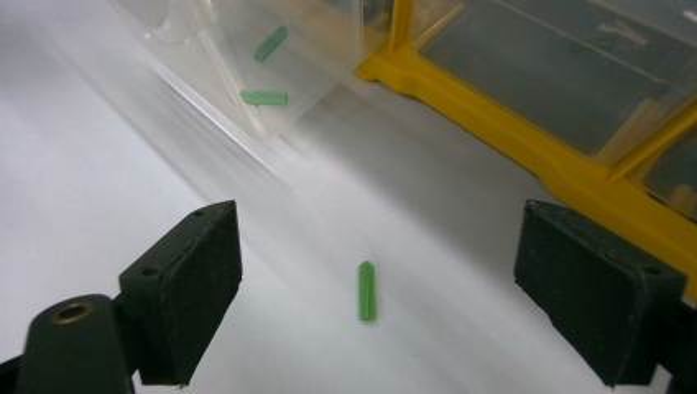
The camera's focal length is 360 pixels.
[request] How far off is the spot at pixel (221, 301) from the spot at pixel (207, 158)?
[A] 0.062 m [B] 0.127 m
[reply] B
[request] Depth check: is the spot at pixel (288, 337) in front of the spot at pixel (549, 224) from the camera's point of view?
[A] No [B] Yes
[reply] A
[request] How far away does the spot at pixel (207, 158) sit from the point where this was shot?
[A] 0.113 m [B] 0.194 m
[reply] B
